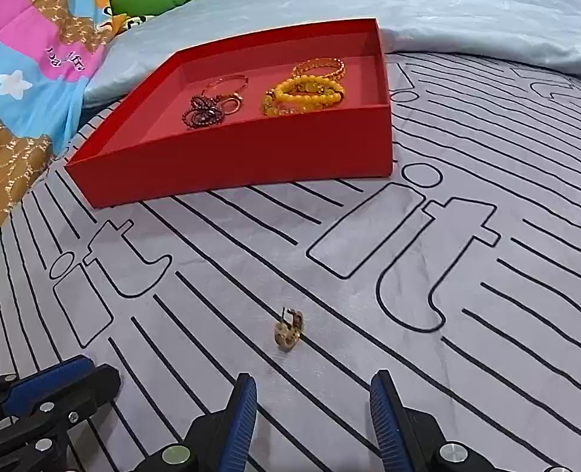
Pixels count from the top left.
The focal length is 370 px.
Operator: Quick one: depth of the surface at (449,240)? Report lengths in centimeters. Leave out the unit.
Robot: 18.0
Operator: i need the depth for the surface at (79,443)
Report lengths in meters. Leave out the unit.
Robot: 0.145
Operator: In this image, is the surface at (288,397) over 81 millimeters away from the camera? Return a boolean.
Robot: True
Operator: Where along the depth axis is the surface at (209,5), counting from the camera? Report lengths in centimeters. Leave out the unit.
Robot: 68.9
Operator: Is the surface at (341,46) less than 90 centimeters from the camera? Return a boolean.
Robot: True
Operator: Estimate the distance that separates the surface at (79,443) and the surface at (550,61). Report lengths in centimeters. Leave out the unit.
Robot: 53.4
